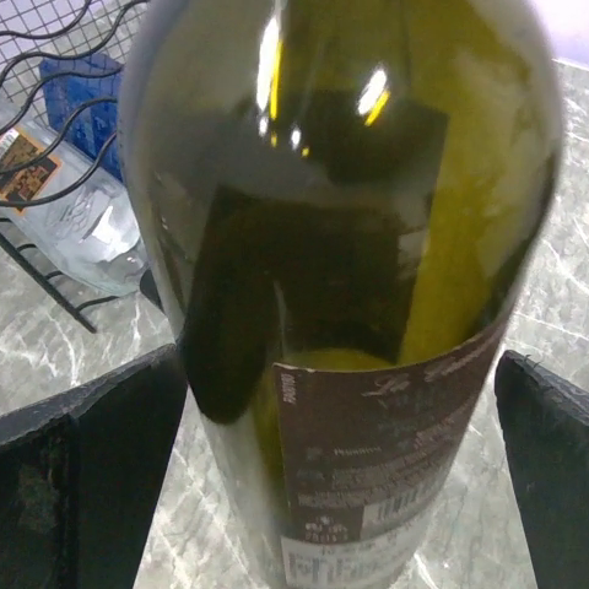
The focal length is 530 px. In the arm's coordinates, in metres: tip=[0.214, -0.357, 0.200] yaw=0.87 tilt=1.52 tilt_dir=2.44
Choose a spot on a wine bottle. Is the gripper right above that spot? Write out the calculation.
Wine bottle: at (341, 123)
Where the gripper would land: (355, 523)
Gap right in the picture ≈ 0.005 m (as if seen from straight overhead; perspective puts the point's pixel left of the landing spot)
Gap up in the picture ≈ -0.015 m (as if seen from straight overhead; perspective puts the point's pixel above the landing spot)
Picture right, in the arm's axes = (cos(yaw), sin(yaw)) = (cos(0.87), sin(0.87)) = (0.645, 0.764)
Picture up, in the arm's axes = (-sin(yaw), cos(yaw)) = (-0.764, 0.645)
Move = gap right * picture right + gap up * picture up = 0.005 * (0.645, 0.764) + (-0.015) * (-0.764, 0.645) = (0.015, -0.006) m
Goal = tip + move = (0.214, -0.357) + (0.015, -0.006) = (0.229, -0.363) m
Length of the move = sqrt(0.015^2 + (-0.006)^2) = 0.016 m
Lined up (within 0.02 m)? 0.016 < 0.02, so yes
